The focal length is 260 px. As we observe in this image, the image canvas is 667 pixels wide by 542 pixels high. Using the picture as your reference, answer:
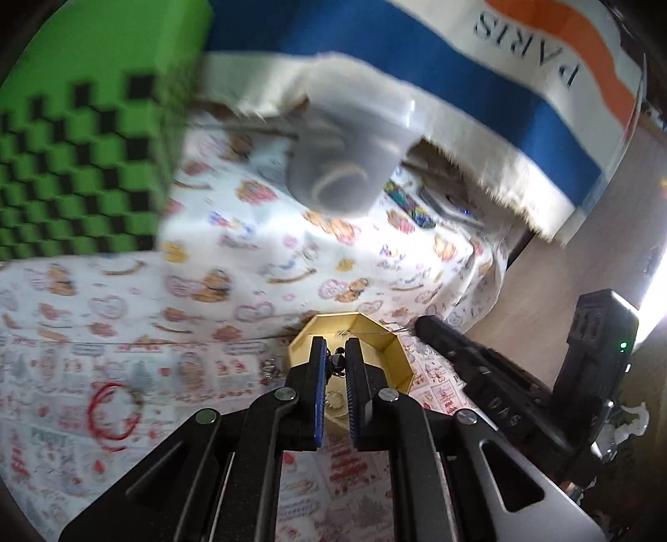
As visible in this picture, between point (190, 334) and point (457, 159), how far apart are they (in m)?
0.316

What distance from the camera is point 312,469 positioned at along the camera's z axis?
0.177m

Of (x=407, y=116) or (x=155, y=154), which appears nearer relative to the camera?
(x=155, y=154)

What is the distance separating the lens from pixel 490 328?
352 millimetres

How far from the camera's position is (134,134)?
0.210 feet

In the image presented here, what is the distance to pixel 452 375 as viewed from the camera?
0.323m

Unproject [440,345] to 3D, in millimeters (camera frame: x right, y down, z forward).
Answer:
(74, 46, 161)

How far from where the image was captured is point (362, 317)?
27.4cm

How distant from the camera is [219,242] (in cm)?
14.9

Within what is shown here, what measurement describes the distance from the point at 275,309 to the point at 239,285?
0.157ft

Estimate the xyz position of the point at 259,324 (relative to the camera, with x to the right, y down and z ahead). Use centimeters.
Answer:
(-6.9, 4.5, 23.6)

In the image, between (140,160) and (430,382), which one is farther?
(430,382)

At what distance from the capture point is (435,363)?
0.335 m

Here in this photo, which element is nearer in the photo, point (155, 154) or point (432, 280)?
point (155, 154)

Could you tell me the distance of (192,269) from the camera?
155mm

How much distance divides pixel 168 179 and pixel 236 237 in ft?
0.194

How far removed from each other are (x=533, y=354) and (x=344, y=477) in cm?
31.6

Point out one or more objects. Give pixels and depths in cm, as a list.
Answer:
- gold box (394, 355): 26.5 cm
